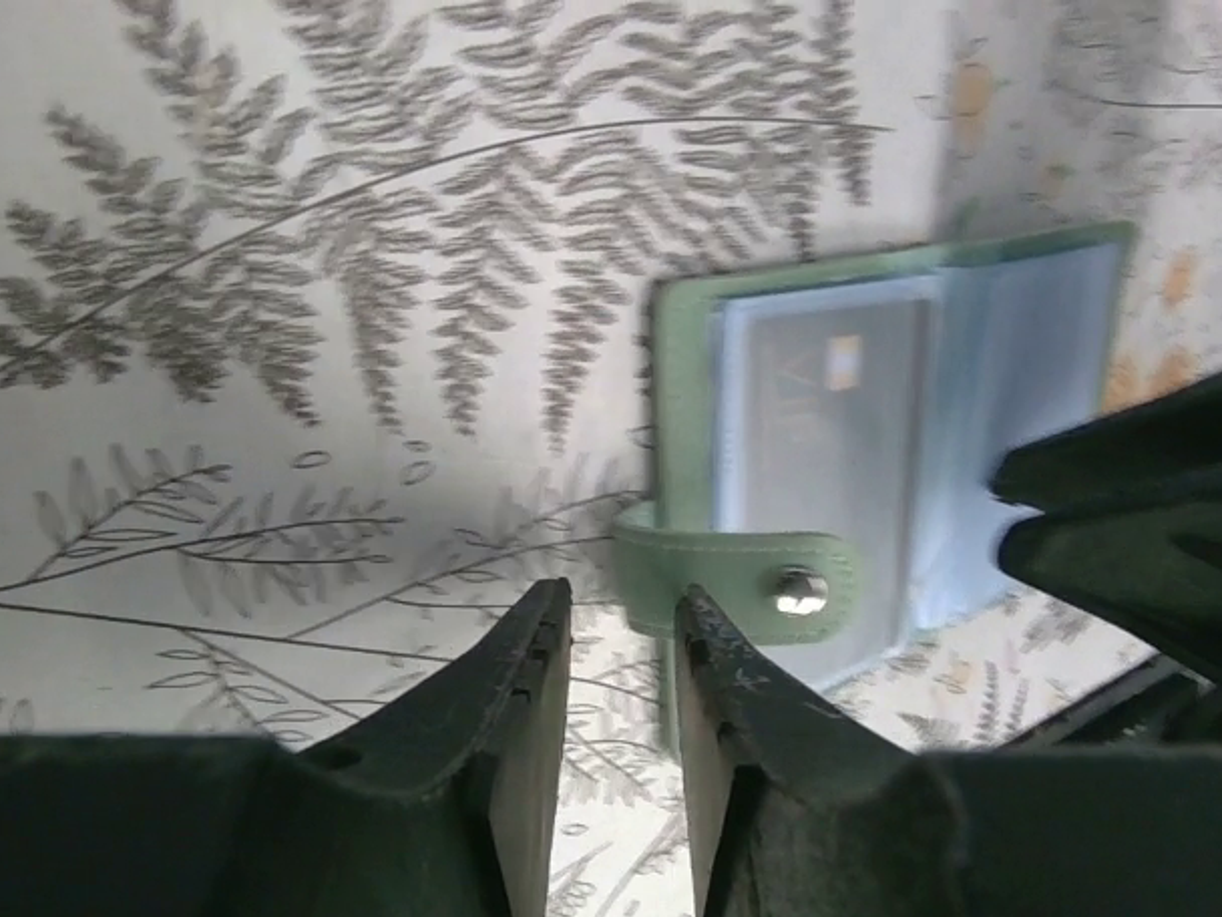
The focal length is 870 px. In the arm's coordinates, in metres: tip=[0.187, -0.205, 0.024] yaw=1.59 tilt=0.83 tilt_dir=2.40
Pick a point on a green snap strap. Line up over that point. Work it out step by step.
Green snap strap: at (736, 584)
Going straight down, the gripper lands at: (571, 573)
Offset right in the image ≈ 0.022 m
Offset up in the image ≈ 0.000 m
Image right, in the arm's axes = (cos(yaw), sin(yaw)) = (cos(1.59), sin(1.59)) = (-0.019, 1.000)
Image up, in the arm's axes = (-sin(yaw), cos(yaw)) = (-1.000, -0.019)
Move = offset right · image right + offset up · image up = 0.022 · (-0.019, 1.000) + 0.000 · (-1.000, -0.019) = (0.000, 0.022) m
Goal = tip + move = (0.187, -0.205) + (0.000, 0.022) = (0.187, -0.183) m
Distance to move = √(0.000² + 0.022²) = 0.022 m
Lined up already (within 0.02 m)? 0.022 ≥ 0.02, so no
